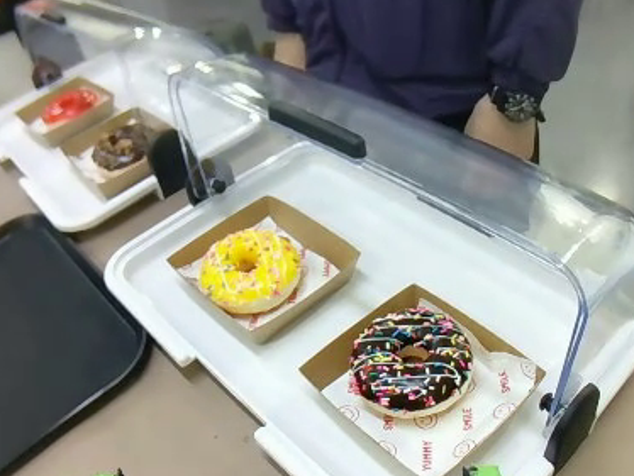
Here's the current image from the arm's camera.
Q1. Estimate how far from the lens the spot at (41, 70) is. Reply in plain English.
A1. The depth of the spot at (41, 70) is 96.5 cm.

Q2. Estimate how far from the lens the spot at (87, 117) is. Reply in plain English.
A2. The depth of the spot at (87, 117) is 86.8 cm.

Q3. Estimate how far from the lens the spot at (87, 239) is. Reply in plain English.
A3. The depth of the spot at (87, 239) is 68.4 cm.

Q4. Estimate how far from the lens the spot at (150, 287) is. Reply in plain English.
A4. The depth of the spot at (150, 287) is 59.2 cm.

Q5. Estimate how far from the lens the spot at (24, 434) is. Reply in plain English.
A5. The depth of the spot at (24, 434) is 48.7 cm.

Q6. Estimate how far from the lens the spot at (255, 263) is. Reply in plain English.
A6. The depth of the spot at (255, 263) is 56.5 cm.

